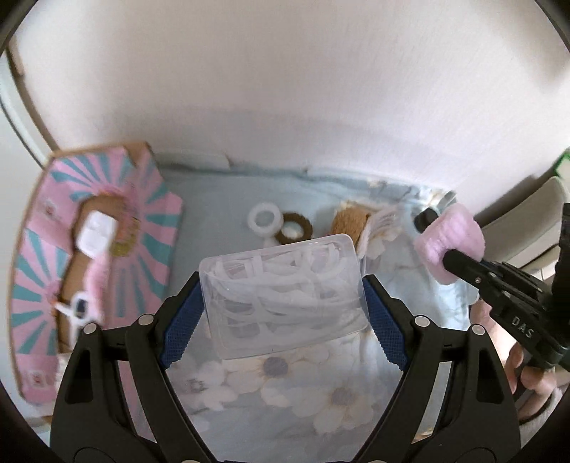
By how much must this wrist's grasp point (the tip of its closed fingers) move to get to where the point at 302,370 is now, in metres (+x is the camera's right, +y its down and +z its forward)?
(0.023, 0.126, 0.084)

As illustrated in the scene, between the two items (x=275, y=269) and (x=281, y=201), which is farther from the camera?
(x=281, y=201)

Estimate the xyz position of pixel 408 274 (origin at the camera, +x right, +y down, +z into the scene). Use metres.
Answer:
(0.186, 0.065, 0.282)

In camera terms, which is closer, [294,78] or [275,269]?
[275,269]

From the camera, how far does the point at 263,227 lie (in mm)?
284

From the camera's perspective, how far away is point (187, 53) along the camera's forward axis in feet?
0.444

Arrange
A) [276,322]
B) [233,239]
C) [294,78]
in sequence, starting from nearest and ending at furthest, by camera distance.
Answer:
[276,322] < [294,78] < [233,239]

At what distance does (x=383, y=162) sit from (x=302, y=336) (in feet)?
0.854

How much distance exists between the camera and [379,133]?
235mm

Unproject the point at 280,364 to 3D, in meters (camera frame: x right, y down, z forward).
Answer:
(-0.003, 0.153, 0.215)

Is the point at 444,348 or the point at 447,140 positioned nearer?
the point at 444,348

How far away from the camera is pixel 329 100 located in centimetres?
19.7

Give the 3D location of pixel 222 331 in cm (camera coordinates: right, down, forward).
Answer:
(-3.4, 5.8, 11.2)

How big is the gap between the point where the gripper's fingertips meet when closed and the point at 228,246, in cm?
15.3

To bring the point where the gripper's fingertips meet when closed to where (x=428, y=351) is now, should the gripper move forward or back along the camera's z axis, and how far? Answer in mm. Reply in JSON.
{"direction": "back", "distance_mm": 76}

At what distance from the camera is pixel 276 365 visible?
0.703 feet

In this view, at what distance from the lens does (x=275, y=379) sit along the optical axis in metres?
0.206

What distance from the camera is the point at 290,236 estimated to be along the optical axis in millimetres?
284

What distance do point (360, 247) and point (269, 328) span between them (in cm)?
18.6

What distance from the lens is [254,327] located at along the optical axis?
11.5 cm

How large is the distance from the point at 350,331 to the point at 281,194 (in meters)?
0.223

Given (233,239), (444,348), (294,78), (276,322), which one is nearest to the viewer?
(444,348)

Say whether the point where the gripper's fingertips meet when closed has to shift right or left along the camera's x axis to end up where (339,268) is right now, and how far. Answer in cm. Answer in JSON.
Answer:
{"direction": "right", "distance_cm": 3.4}

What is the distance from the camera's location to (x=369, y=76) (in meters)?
0.168

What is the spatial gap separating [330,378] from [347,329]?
15.2 centimetres

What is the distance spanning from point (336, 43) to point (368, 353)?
339 mm

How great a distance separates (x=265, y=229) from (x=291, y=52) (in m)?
0.209
